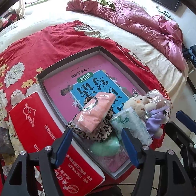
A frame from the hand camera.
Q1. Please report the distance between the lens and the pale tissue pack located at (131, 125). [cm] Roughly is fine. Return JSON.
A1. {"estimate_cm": 14}

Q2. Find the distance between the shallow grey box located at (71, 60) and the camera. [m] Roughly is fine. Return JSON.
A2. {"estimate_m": 0.25}

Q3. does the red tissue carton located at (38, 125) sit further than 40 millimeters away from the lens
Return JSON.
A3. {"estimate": true}

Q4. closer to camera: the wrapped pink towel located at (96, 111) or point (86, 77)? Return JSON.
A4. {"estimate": "wrapped pink towel located at (96, 111)"}

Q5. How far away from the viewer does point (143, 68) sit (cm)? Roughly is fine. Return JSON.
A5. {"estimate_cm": 30}

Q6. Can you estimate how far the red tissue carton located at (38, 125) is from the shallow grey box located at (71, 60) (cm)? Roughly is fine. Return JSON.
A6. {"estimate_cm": 21}

